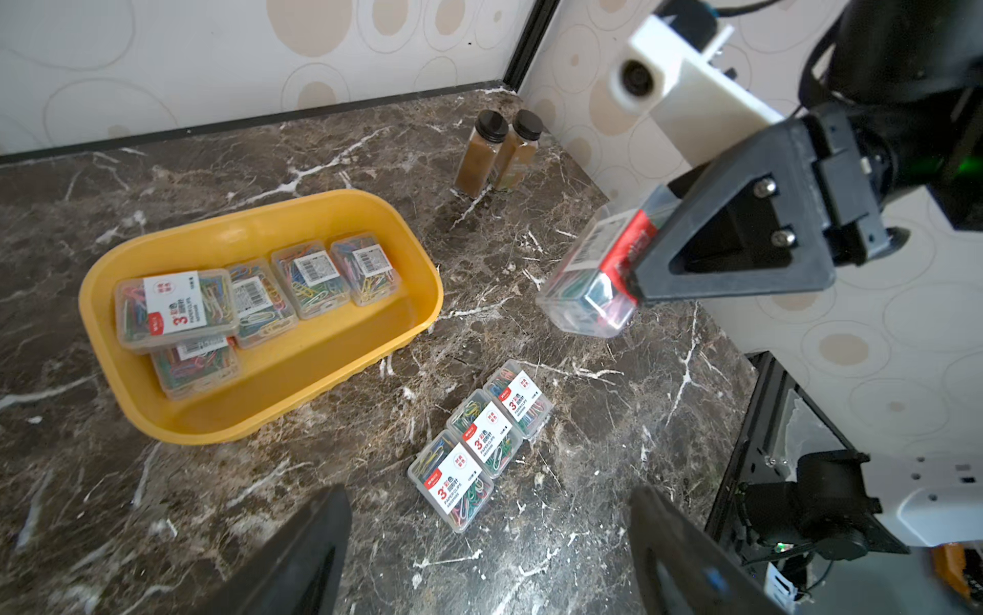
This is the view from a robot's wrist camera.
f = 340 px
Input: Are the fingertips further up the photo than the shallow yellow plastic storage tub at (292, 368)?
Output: No.
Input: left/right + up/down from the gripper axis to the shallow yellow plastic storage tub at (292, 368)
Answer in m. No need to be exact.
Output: Shift 0.18 m to the left and 0.10 m down.
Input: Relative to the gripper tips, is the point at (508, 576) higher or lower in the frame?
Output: The point at (508, 576) is lower in the frame.
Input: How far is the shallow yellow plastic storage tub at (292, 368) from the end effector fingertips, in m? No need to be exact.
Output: 0.29 m from the fingertips.
